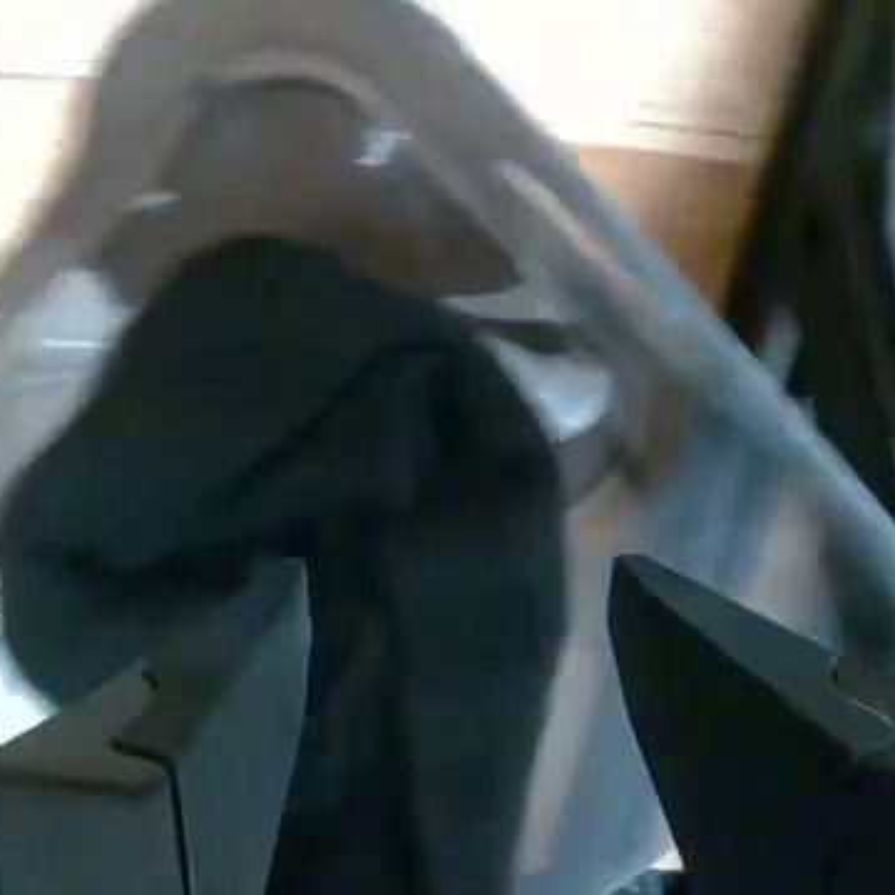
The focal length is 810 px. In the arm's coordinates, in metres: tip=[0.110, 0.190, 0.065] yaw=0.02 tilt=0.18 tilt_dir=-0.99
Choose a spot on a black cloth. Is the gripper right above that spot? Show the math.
Black cloth: pixel (307, 498)
Spot straight below the gripper: (434, 439)
Error right in the picture: about -0.023 m
Error up in the picture: about -0.008 m
Picture right, in the arm's axes = (cos(yaw), sin(yaw)) = (cos(0.02), sin(0.02)) = (1.000, 0.020)
Picture up, in the arm's axes = (-sin(yaw), cos(yaw)) = (-0.020, 1.000)
Move = error right * picture right + error up * picture up = -0.023 * (1.000, 0.020) + (-0.008) * (-0.020, 1.000) = (-0.023, -0.008) m
Goal = tip + move = (0.110, 0.190) + (-0.023, -0.008) = (0.087, 0.182) m
Distance to move = sqrt((-0.023)^2 + (-0.008)^2) = 0.024 m
Lined up (within 0.02 m)? 0.024 >= 0.02, so no
